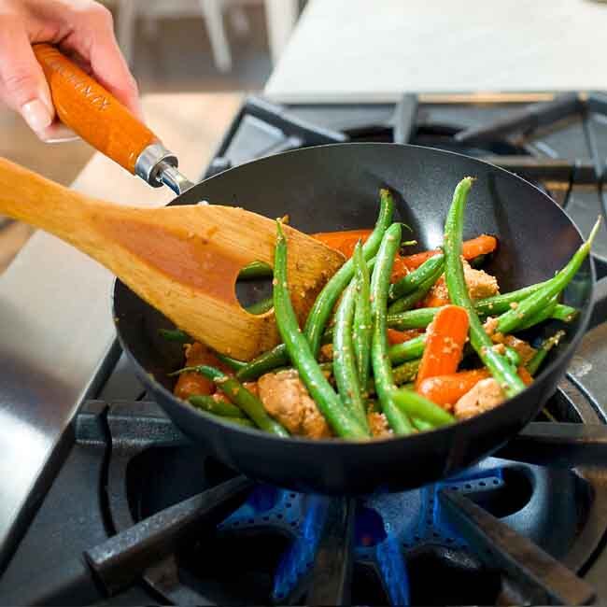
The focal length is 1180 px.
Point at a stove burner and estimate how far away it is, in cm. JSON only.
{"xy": [304, 529], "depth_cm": 58.1}
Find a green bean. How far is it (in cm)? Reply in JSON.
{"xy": [464, 299], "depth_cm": 62.0}
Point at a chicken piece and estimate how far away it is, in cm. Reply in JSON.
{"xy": [472, 283], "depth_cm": 63.8}
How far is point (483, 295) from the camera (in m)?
0.643
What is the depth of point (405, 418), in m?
0.557
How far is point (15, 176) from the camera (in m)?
0.553
